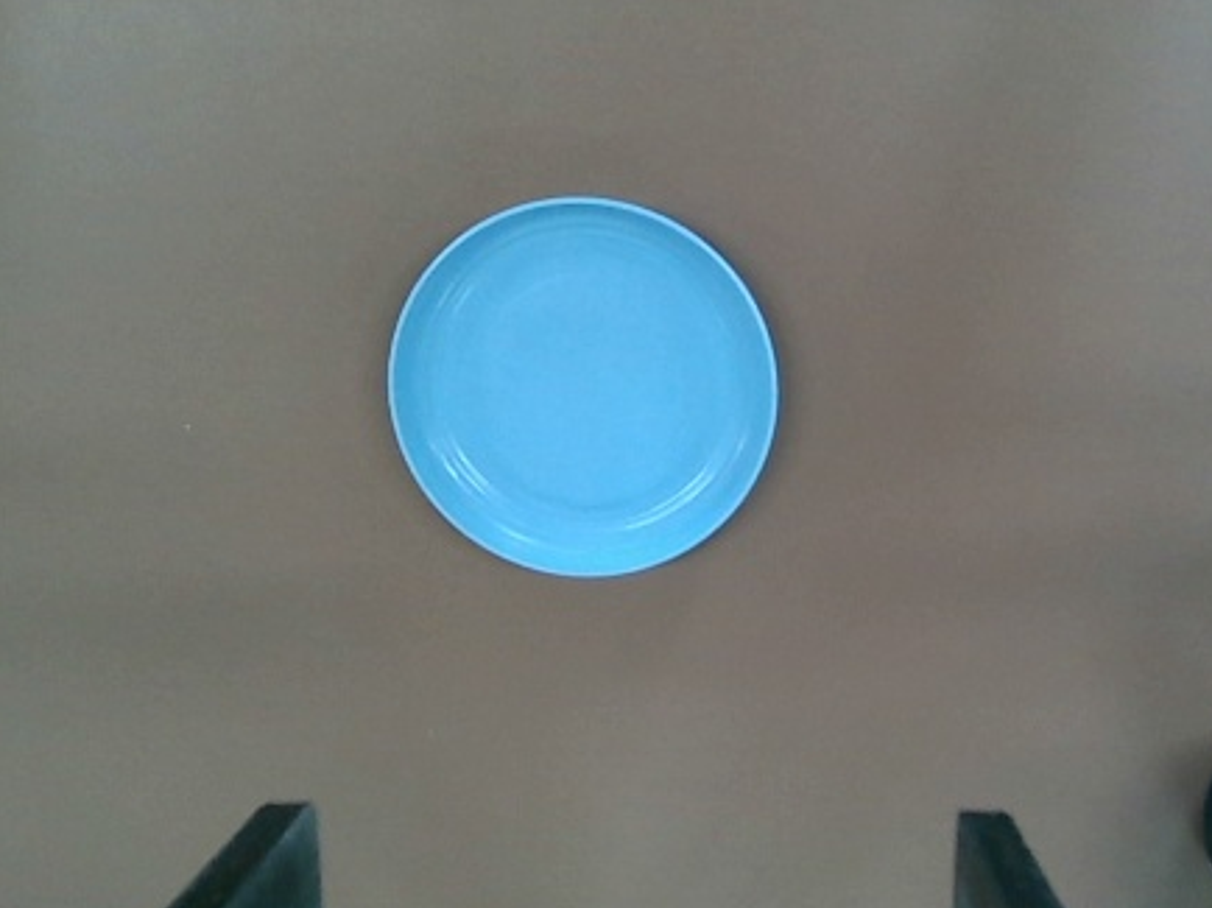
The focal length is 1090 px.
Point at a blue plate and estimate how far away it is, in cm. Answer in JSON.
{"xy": [585, 384], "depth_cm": 56.7}
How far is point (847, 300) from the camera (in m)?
0.565
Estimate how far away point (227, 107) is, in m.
0.537
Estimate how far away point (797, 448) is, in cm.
58.5
